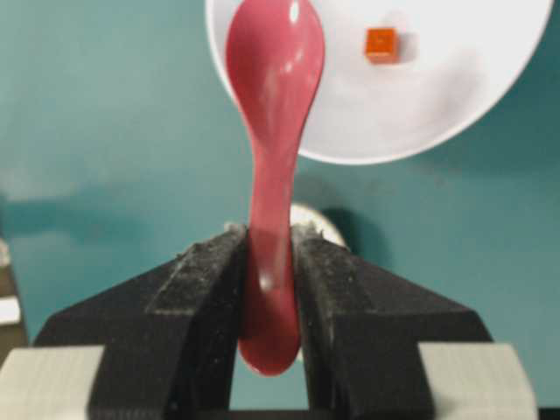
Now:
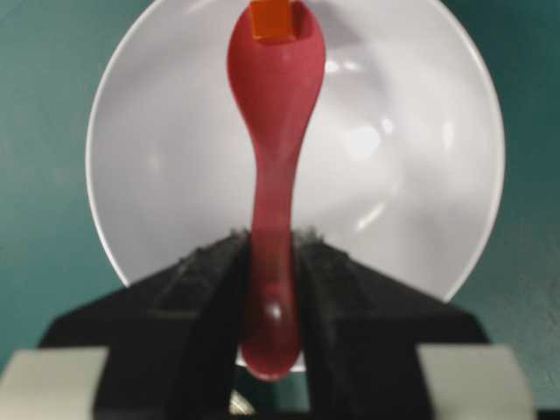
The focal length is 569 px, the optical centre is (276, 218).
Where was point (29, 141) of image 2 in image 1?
[174, 27]
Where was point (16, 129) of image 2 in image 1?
[165, 19]
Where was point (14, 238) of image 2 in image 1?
[153, 110]
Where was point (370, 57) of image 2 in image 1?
out of view
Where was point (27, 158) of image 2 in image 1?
[171, 42]
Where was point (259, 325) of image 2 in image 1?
moved
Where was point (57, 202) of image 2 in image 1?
[190, 77]
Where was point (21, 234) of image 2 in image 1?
[159, 106]
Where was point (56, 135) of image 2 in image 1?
[195, 20]
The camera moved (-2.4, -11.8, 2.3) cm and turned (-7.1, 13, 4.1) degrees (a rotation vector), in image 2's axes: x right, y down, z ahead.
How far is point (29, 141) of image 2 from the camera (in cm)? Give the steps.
In image 1: (174, 27)
Lens distortion: small
Without the rotation = (174, 27) rotated by (7.1, -13, -4.1) degrees = (4, -60)
Disparity in y = -60 − 141 = -201 px
Pixels from centre = -60 − 218 = -278 px
Depth = (focal length × move down − pixels from centre × move ahead) ÷ disparity = (569 × (-11.8) − (-278) × 2.3) ÷ (-201) = (-6714.2 − (-639.4)) ÷ (-201) = -6074.8 ÷ (-201) = 30.2 cm
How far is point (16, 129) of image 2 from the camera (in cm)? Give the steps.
In image 1: (165, 19)
Lens distortion: small
Without the rotation = (165, 19) rotated by (7.1, -13, -4.1) degrees = (-8, -70)
Disparity in y = -70 − 129 = -199 px
Pixels from centre = -70 − 218 = -288 px
Depth = (focal length × move down − pixels from centre × move ahead) ÷ disparity = (569 × (-11.8) − (-288) × 2.3) ÷ (-199) = (-6714.2 − (-662.4)) ÷ (-199) = -6051.8 ÷ (-199) = 30.4 cm
